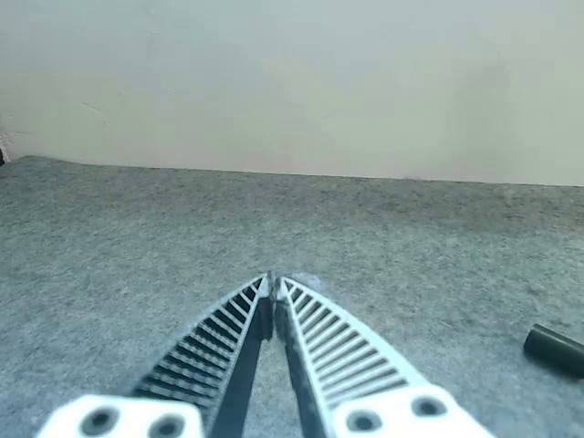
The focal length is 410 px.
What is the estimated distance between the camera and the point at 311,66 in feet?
1.376

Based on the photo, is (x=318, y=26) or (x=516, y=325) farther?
(x=318, y=26)

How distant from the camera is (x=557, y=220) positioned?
381 mm

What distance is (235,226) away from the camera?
1.293ft

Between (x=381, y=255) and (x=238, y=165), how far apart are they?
224 mm

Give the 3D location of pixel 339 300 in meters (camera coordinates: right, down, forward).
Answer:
(0.035, 0.060, 0.304)

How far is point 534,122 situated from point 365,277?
0.247 metres

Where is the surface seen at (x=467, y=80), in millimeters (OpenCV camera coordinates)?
(170, -134, 401)

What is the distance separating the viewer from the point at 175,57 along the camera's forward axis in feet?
1.442

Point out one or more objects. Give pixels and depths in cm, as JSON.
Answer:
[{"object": "sleeve", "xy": [554, 350], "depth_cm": 24.8}]

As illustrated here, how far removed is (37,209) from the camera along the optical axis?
17.26 inches

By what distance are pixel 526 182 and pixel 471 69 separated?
139mm

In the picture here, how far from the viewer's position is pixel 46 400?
244 mm

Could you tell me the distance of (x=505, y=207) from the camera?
0.403 meters

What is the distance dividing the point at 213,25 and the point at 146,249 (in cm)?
23.3

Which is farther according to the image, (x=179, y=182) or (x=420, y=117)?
(x=179, y=182)

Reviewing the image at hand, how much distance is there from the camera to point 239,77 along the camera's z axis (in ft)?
1.438

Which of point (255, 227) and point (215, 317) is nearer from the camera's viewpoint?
point (215, 317)
